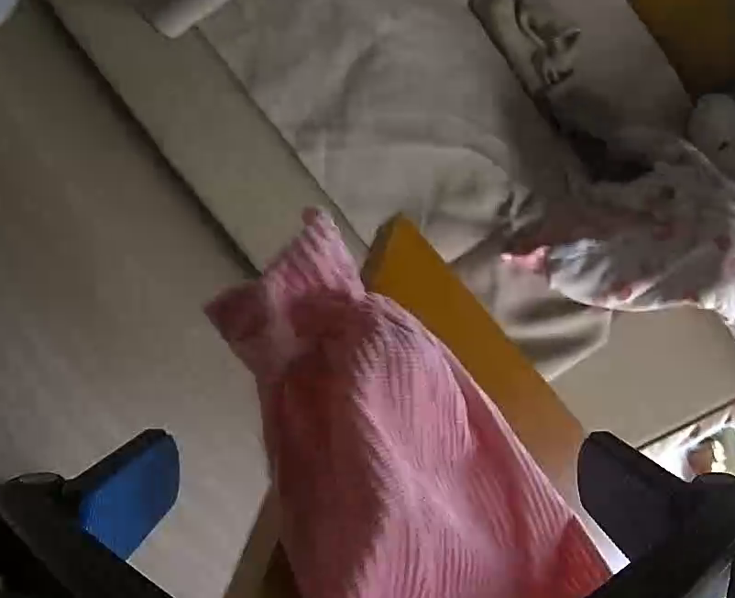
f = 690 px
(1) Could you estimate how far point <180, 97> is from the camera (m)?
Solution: About 0.890 m.
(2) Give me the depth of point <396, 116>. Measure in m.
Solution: It's 0.814 m away.
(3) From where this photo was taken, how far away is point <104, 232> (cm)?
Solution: Its depth is about 85.2 cm.
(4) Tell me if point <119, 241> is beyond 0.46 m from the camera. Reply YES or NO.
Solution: YES
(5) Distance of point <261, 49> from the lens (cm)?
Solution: Estimated at 81.2 cm.
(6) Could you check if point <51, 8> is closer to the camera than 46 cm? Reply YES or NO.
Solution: NO
